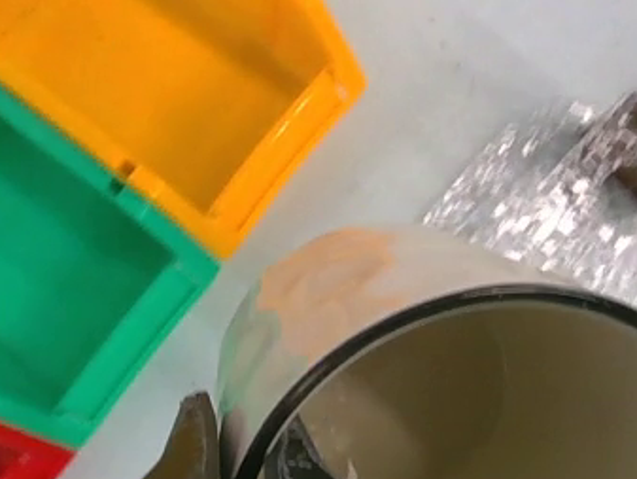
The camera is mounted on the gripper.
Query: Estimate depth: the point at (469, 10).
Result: Roughly 43.6cm
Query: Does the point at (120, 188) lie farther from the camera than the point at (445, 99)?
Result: Nope
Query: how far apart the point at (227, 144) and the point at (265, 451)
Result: Roughly 32.8cm
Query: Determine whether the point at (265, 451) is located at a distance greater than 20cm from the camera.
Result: Nope
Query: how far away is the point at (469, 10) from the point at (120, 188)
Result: Roughly 22.7cm
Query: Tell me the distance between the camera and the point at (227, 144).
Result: Roughly 41.6cm
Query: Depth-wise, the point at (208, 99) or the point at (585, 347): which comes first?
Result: The point at (585, 347)
